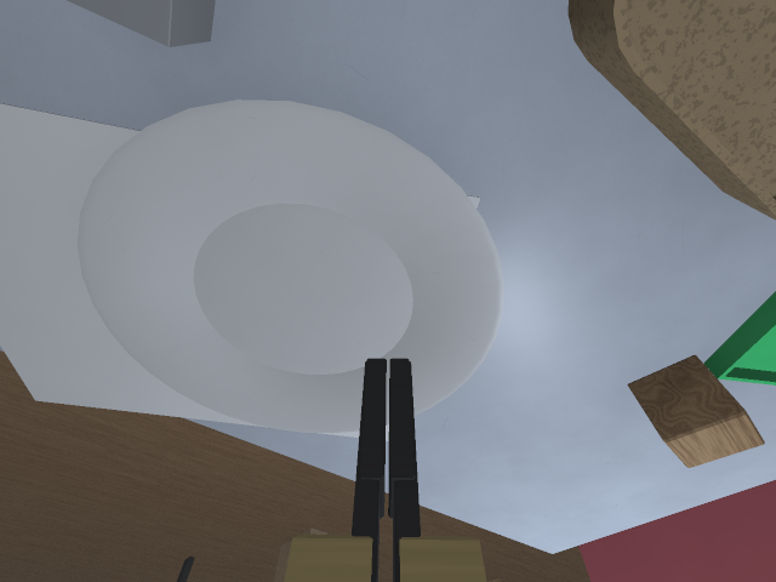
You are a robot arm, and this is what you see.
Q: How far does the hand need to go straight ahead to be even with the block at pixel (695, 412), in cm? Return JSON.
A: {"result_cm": 5.1}
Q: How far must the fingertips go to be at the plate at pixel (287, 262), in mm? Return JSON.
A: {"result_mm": 92}
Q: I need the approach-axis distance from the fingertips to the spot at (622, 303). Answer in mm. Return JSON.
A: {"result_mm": 83}
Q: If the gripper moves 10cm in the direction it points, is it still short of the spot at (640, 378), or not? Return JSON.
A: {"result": false}
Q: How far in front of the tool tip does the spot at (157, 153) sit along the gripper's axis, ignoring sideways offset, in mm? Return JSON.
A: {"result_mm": 64}
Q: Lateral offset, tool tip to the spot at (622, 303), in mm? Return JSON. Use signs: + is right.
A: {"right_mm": 127}
